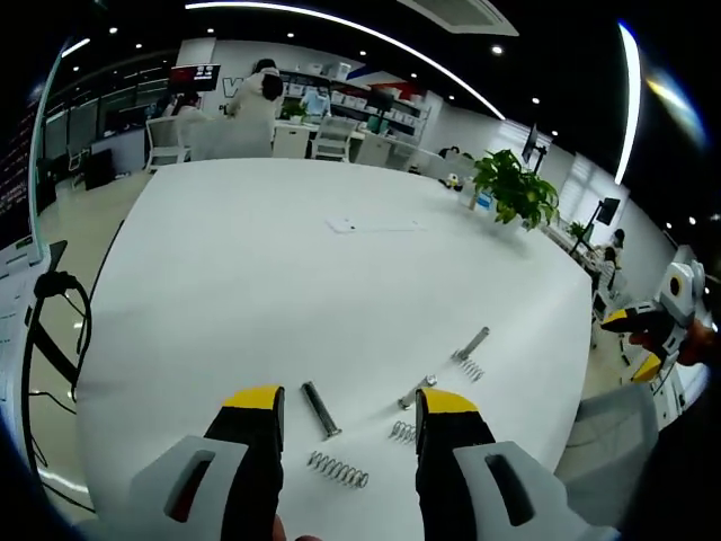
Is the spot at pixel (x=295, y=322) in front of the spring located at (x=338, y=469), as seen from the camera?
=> no
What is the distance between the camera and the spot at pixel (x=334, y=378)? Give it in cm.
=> That's 23.1cm.
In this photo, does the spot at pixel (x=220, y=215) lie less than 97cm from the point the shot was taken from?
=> yes
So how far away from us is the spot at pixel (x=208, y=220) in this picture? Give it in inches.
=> I'd say 15.4in.
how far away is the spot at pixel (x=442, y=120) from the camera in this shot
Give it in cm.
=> That's 558.2cm.
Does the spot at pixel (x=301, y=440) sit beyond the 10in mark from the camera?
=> no
